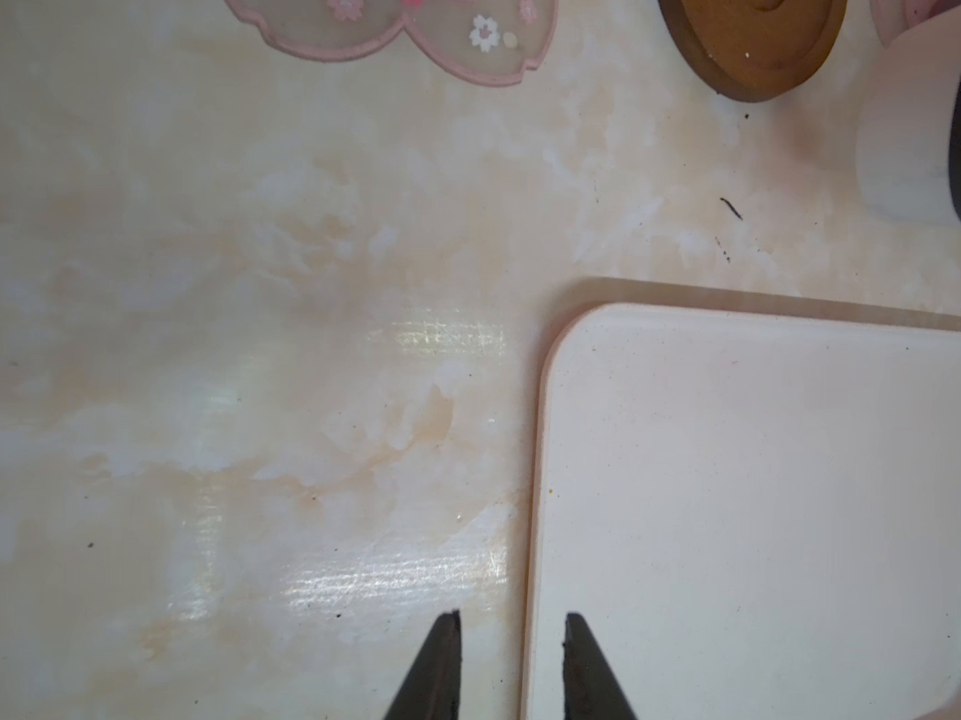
Q: fingertips to the pink flower coaster near x=346, y=31, forward component along the tool axis only?
A: Roughly 124 millimeters
Q: What move in the plane at right angles to the fingers makes the tool tip face the pink flower coaster near x=346, y=31 head-on?
A: 55 millimeters left, 115 millimeters up
